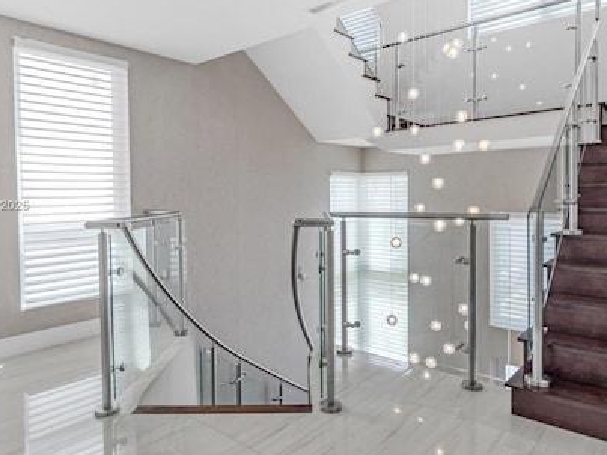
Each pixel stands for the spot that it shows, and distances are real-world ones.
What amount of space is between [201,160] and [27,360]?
2.47m

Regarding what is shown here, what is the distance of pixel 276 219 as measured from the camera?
6.00 metres

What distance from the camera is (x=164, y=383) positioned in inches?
125

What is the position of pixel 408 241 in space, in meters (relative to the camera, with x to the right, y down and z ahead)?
(0.71, 0.09, 3.05)

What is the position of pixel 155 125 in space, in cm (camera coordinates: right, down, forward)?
(-147, -102, 456)

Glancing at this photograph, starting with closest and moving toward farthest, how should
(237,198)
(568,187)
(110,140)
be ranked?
(568,187)
(110,140)
(237,198)

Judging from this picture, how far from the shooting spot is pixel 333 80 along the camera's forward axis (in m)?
5.07

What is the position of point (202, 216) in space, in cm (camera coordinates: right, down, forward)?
(-111, -13, 510)

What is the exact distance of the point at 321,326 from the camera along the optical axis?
2.67 m

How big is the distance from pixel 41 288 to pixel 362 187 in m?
4.97

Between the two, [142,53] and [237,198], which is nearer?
[142,53]

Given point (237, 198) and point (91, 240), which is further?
point (237, 198)

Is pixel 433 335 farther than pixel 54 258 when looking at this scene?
No

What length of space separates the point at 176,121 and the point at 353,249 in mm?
2630

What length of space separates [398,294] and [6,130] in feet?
10.6

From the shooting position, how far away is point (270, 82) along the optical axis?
18.7 feet

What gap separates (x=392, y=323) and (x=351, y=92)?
2931 millimetres

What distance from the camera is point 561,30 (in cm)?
510

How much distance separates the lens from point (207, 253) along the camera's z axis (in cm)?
517

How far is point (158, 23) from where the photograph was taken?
3666 mm

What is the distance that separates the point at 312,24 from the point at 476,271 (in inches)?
103

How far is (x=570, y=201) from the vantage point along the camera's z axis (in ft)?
9.27

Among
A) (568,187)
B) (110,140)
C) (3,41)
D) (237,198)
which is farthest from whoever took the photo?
(237,198)
